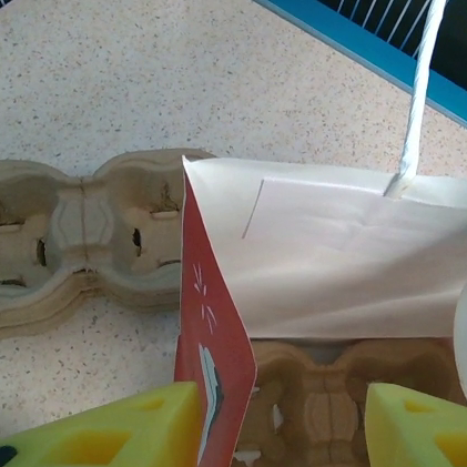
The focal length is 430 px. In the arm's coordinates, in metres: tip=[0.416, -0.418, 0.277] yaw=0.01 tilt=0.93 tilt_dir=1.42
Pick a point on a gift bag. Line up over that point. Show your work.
Gift bag: pixel (315, 252)
Going straight down, the gripper lands at: (213, 436)
Offset right in the picture: about 0.022 m
Offset up in the picture: about 0.059 m
Picture right, in the arm's axes = (cos(yaw), sin(yaw)) = (cos(0.01), sin(0.01)) = (1.000, 0.010)
Picture up, in the arm's axes = (-sin(yaw), cos(yaw)) = (-0.010, 1.000)
Move = offset right * picture right + offset up * picture up = 0.022 * (1.000, 0.010) + 0.059 * (-0.010, 1.000) = (0.021, 0.059) m
Goal = tip + move = (0.416, -0.418) + (0.021, 0.059) = (0.437, -0.359) m
Length of the move = sqrt(0.021^2 + 0.059^2) = 0.063 m
Lined up before moving (within 0.02 m)? 0.063 >= 0.02, so no
